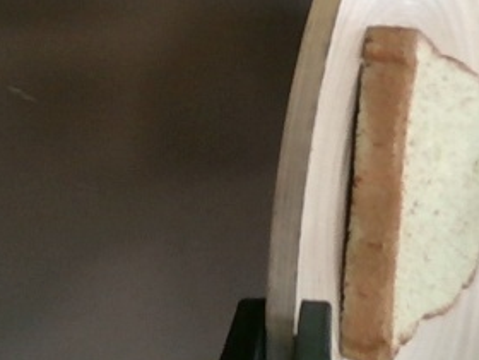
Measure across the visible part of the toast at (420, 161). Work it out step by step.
Actual size ≈ 10.9 cm
Endpoints: (407, 342), (430, 43)
Size in pixels = sqrt((430 - 407)^2 + (342 - 43)^2) = 300 px
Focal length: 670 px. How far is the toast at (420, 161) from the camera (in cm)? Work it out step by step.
Depth = focal length * actual size / size in pixels = 670 * 10.9 / 300 = 24.3 cm
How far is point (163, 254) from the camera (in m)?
0.274
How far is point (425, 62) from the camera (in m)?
0.227
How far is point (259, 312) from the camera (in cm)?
15.3
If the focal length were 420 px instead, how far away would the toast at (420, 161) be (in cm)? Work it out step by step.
Depth = focal length * actual size / size in pixels = 420 * 10.9 / 300 = 15.3 cm
